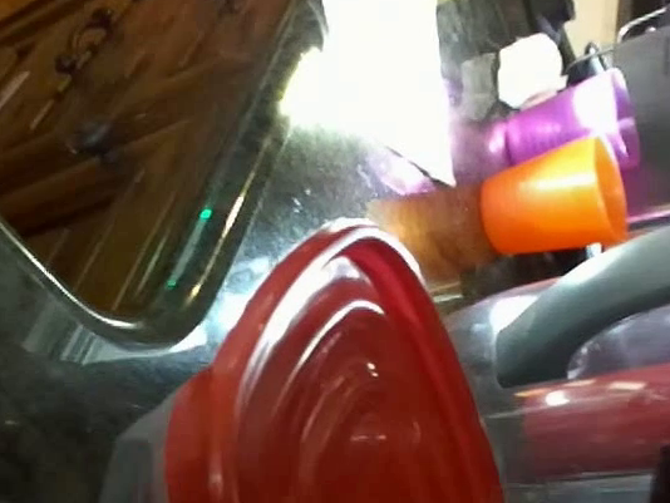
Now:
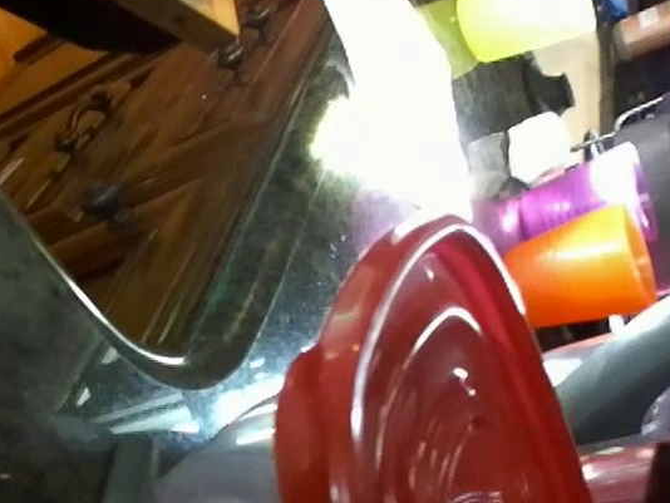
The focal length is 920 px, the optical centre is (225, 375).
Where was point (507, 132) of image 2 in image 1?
[498, 53]
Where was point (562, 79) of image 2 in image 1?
out of view
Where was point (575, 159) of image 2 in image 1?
[562, 84]
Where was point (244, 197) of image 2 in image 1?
[215, 155]
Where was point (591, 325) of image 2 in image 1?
[562, 252]
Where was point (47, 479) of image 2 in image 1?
[20, 442]
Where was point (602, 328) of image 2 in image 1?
[573, 254]
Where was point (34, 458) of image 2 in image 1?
[9, 425]
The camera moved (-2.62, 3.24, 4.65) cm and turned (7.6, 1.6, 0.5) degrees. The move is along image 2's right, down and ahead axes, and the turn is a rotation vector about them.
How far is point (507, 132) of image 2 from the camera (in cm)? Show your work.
Match in image 1: (498, 53)
Lens distortion: small
Corrected for the turn = (498, 53) rotated by (-7.6, -1.6, -0.5) degrees = (459, 184)
Shift in y = 184 - 132 = 52 px
Pixels from centre = 184 - 375 = -191 px
Depth = (focal length * move down - pixels from centre * move ahead) / shift = (920 * 3.24 - (-191) * 4.65) / 52 = (2980.8 - (-888.15)) / 52 = 3868.95 / 52 = 74.4 cm
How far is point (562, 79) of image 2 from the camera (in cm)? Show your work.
Match in image 1: out of view, so can't triangulate
Depth: about 84.6 cm
